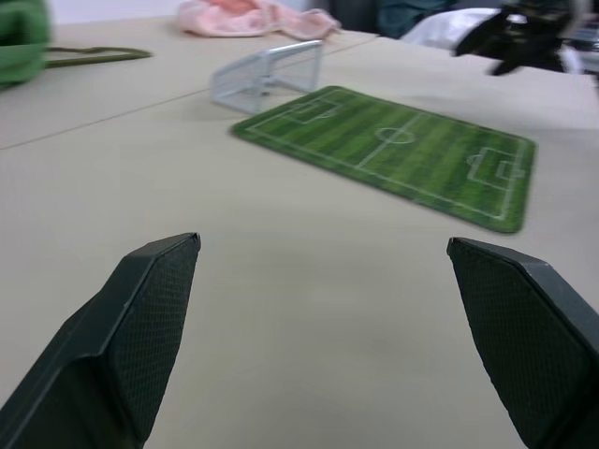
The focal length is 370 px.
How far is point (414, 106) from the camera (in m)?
0.41
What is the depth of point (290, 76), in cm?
42.1
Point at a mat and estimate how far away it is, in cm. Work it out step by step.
Pixel: (394, 149)
Edges: (258, 115), (528, 190)
Apparent span = sqrt((528 - 258)^2 + (190 - 115)^2) = 280 px
Actual span: about 22.7 cm
Distance = focal length * actual span / apparent span = 370 * 22.7 / 280 = 30.0 cm
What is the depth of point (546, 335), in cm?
6.3
